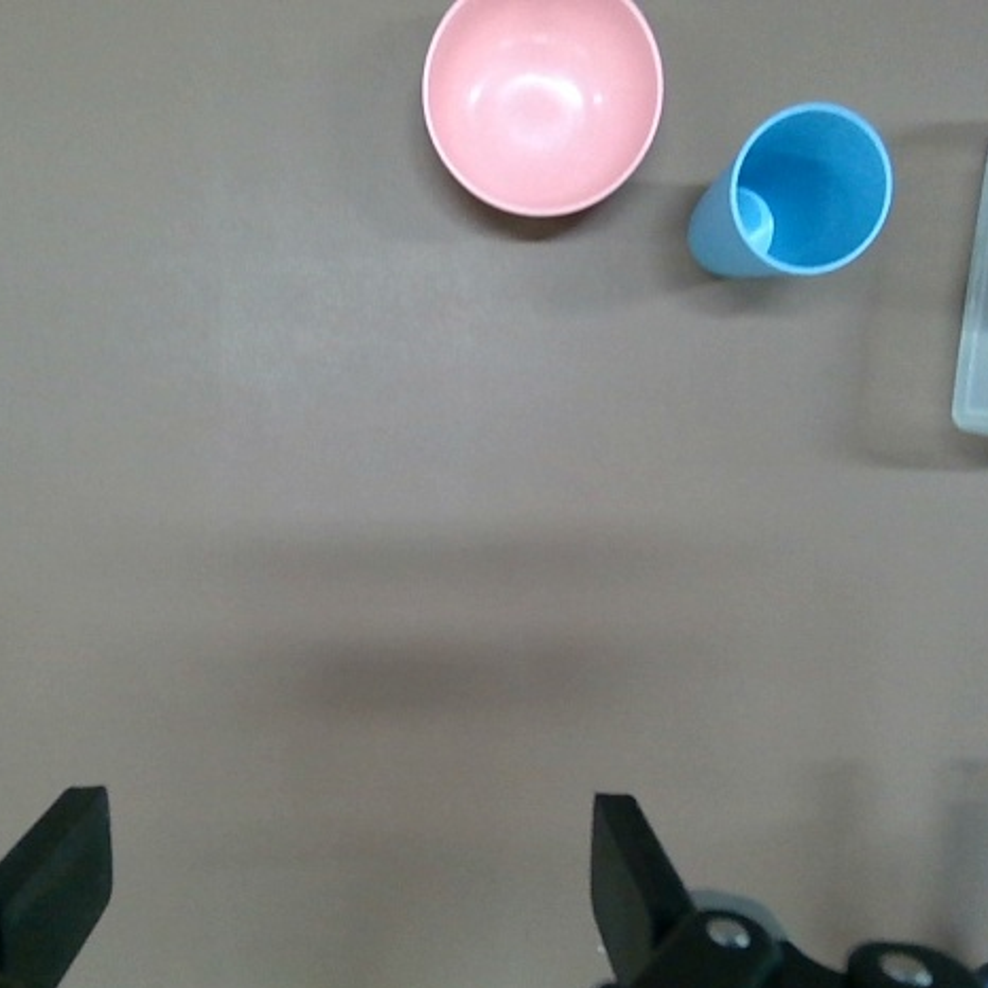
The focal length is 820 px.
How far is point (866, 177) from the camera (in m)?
0.43
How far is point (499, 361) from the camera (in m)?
0.53
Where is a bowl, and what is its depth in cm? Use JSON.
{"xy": [541, 90], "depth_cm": 49.3}
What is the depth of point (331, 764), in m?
0.56
